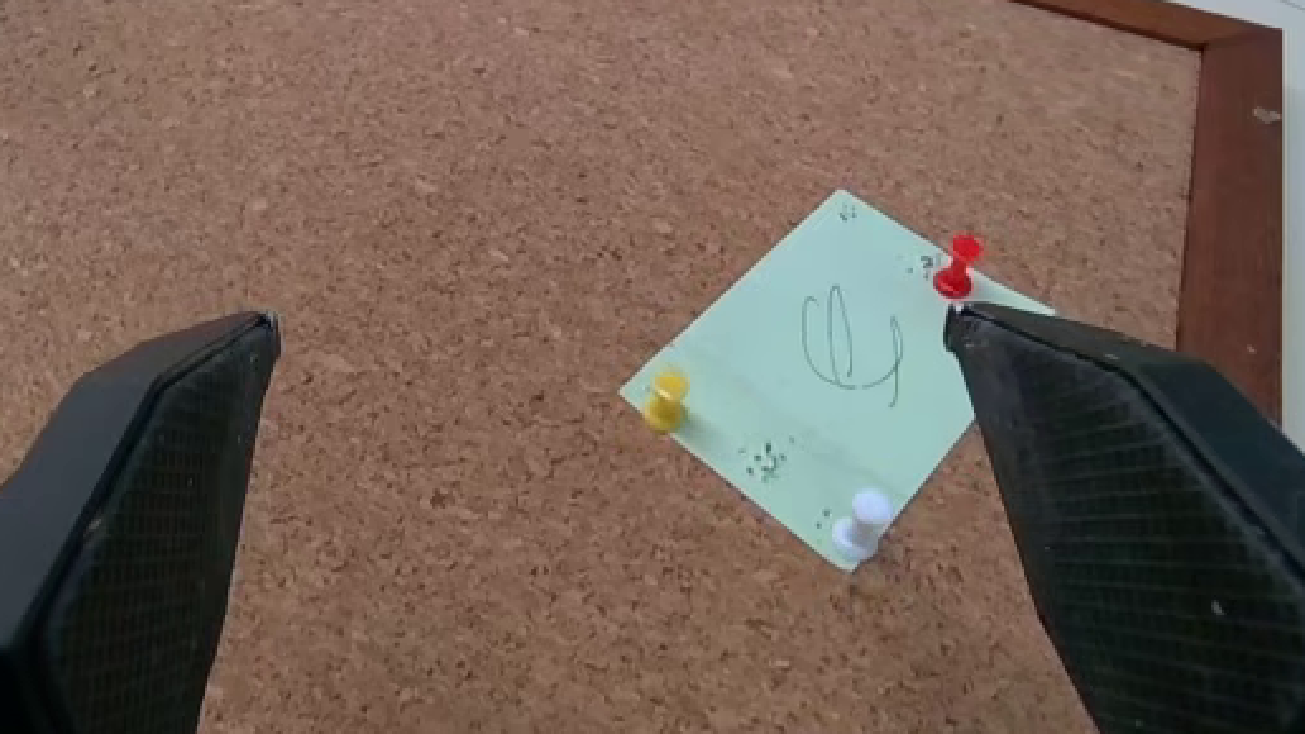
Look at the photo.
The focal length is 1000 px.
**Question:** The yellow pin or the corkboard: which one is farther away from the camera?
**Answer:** the corkboard

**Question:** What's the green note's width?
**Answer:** roughly 2.0 in

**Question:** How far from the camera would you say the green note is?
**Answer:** roughly 7.4 in

